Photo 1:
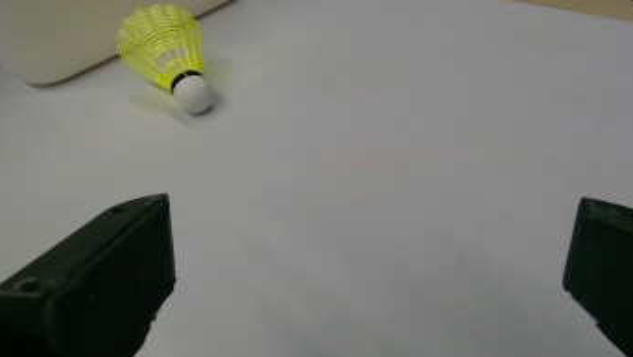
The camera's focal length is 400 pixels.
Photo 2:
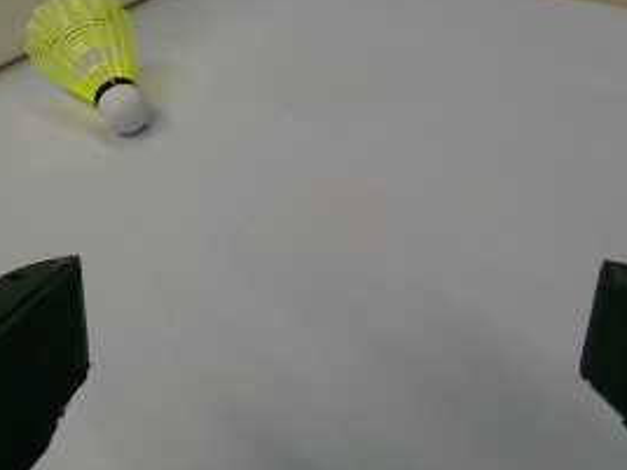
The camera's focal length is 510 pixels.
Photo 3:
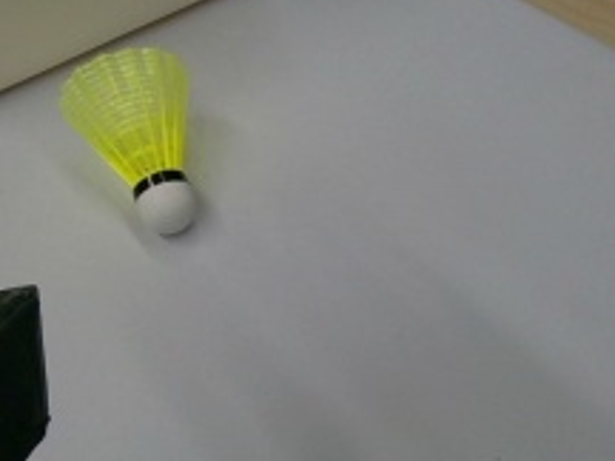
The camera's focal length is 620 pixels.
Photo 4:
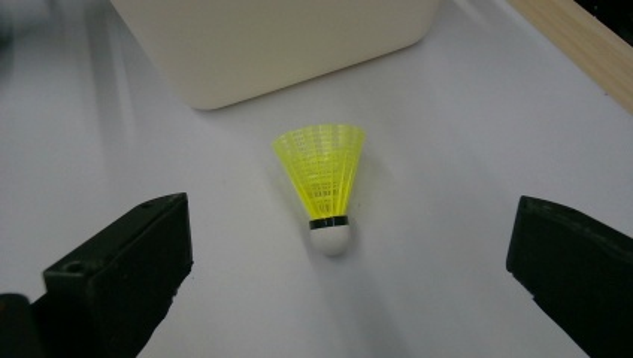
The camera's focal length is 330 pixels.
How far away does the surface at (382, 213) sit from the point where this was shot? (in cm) around 23.7 centimetres
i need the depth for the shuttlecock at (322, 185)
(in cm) around 20.8 centimetres
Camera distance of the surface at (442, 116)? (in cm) around 27.4 centimetres
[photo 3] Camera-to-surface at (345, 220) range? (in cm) around 29.8 centimetres
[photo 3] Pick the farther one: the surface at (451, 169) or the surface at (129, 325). the surface at (451, 169)
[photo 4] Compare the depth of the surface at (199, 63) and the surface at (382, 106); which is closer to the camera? the surface at (199, 63)
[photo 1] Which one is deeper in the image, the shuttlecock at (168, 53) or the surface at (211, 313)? the shuttlecock at (168, 53)
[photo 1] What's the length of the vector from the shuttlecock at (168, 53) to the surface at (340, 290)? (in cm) around 21.4 centimetres
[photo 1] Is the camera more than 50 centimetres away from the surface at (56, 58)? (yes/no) no
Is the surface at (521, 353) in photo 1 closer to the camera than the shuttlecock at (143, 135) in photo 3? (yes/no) yes
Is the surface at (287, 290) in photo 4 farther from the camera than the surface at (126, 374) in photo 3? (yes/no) no
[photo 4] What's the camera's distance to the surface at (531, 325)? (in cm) around 20.0 centimetres
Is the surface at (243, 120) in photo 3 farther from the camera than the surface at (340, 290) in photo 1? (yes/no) yes
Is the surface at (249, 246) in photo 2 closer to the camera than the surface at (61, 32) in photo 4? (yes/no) yes
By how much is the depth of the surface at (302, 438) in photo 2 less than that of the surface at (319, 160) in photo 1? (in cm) 7.9 centimetres
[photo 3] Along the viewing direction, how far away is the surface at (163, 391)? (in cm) around 24.3 centimetres
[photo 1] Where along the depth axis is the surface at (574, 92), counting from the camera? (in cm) around 25.1 centimetres
